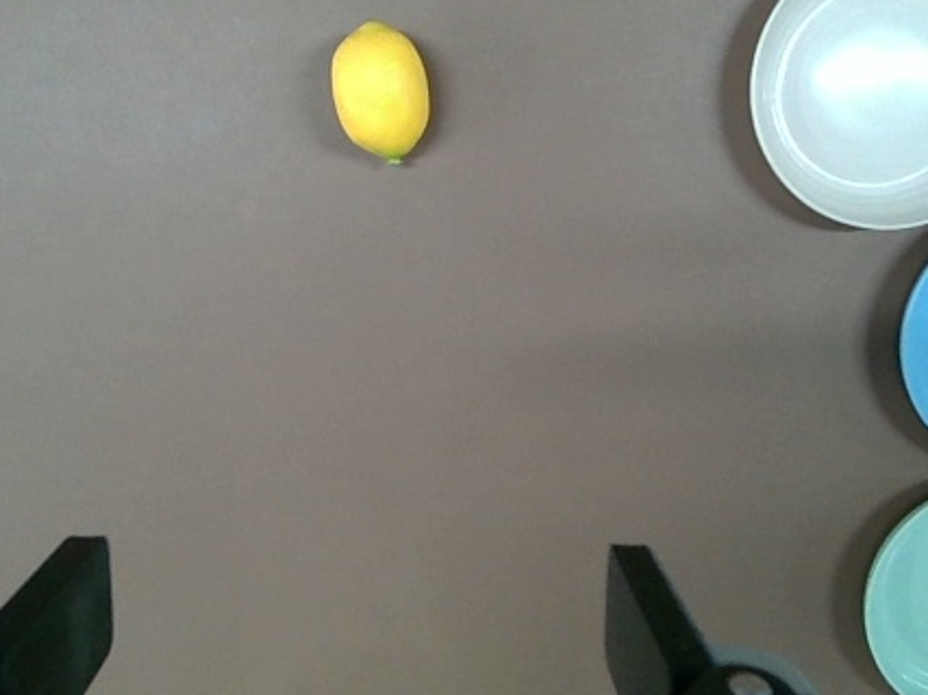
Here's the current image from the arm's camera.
how far r the fingers from the lemon
Round it. Spell it out.
sixteen inches
